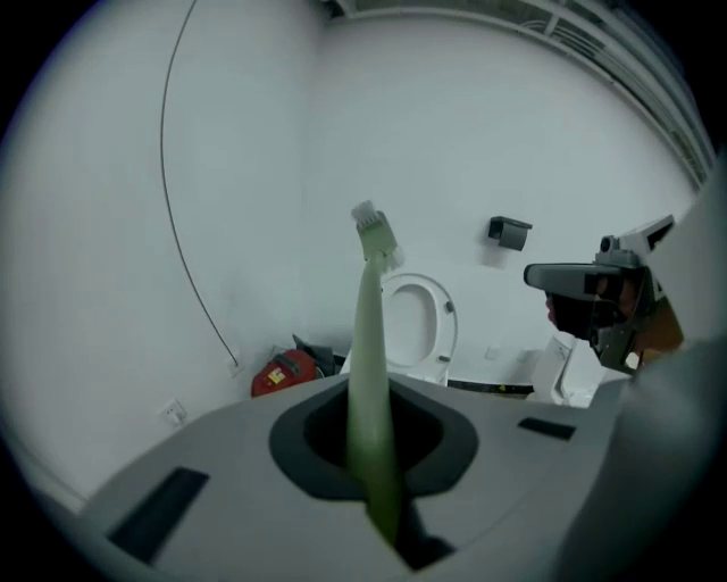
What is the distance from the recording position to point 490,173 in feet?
1.993

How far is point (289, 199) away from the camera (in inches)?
30.99

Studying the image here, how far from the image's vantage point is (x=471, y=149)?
0.592 metres

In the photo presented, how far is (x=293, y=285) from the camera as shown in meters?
0.965

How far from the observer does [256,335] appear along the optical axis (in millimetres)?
717

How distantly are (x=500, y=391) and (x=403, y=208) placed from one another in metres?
1.373

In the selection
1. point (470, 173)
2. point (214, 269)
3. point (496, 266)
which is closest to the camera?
point (214, 269)

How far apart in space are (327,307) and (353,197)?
676mm

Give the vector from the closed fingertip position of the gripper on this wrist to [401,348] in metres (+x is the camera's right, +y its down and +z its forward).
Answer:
(0.137, 0.172, 0.533)

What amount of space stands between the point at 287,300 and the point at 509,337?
133.3 centimetres

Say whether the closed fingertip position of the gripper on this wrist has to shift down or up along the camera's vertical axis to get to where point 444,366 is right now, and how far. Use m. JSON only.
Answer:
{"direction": "down", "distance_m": 0.226}

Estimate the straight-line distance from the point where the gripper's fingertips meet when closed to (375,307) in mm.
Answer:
43

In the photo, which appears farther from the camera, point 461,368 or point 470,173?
point 461,368

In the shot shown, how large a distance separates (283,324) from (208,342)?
449 mm

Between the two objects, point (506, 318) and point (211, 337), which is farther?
point (506, 318)

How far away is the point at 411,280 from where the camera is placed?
2.020ft

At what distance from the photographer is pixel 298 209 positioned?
0.878 m

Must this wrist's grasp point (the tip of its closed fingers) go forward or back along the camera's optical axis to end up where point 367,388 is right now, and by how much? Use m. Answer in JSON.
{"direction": "back", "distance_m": 0.023}

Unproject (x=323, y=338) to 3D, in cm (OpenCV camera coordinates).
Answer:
(-29.4, 33.8, 118.2)

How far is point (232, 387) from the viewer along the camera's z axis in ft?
1.891

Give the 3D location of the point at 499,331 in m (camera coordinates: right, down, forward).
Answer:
(0.791, 0.237, 0.840)

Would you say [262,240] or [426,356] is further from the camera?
[262,240]

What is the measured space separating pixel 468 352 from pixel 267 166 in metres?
1.455

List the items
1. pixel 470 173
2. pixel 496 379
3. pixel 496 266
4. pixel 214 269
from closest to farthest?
pixel 214 269, pixel 470 173, pixel 496 266, pixel 496 379

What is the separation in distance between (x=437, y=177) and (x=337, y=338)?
1111 millimetres

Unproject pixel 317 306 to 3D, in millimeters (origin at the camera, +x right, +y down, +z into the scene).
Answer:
(-309, 102, 1103)

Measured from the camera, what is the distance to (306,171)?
82.8 cm
